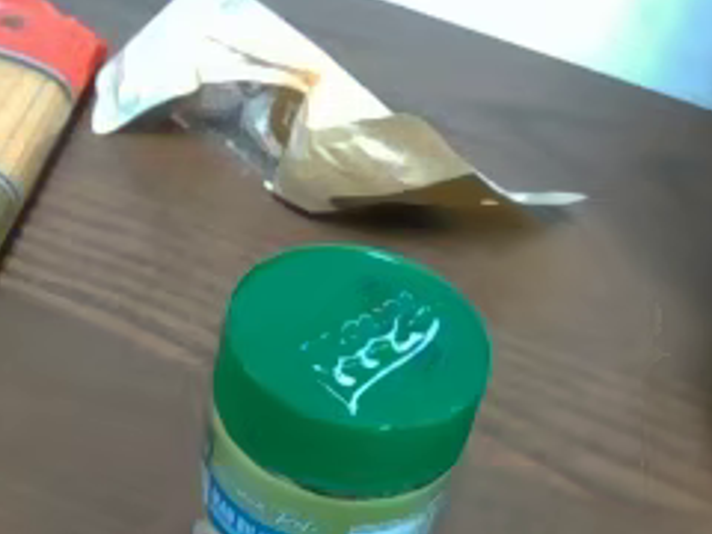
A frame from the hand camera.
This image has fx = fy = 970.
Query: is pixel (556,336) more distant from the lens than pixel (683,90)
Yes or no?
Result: No
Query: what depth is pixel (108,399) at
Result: 31cm
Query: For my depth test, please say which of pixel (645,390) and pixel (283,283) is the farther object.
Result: Pixel (645,390)
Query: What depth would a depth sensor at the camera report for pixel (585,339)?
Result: 39cm
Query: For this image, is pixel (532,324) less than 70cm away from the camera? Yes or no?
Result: Yes
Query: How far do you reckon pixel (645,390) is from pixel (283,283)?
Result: 19cm
